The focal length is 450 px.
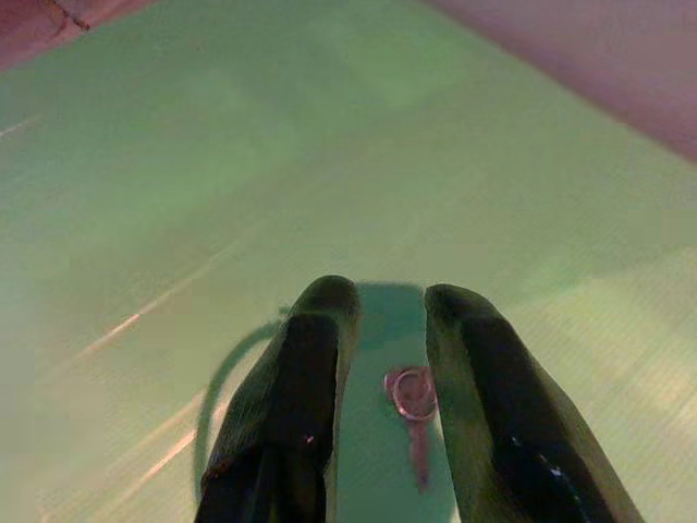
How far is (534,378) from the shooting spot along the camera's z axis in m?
0.066

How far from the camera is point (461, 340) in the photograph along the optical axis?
0.075m

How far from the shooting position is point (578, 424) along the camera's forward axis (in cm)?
6.4

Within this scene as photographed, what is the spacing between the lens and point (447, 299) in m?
0.090

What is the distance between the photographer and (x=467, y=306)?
3.29 inches

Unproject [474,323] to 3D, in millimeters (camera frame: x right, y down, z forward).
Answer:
(22, 11, 77)

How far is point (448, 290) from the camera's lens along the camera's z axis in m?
0.095

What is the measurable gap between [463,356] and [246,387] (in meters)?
0.036

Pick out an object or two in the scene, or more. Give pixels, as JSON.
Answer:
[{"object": "key", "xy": [412, 405]}]

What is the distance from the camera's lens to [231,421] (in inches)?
2.57

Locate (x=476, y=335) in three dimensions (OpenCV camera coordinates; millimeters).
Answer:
(21, 13, 74)

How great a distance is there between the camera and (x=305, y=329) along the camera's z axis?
0.246 ft
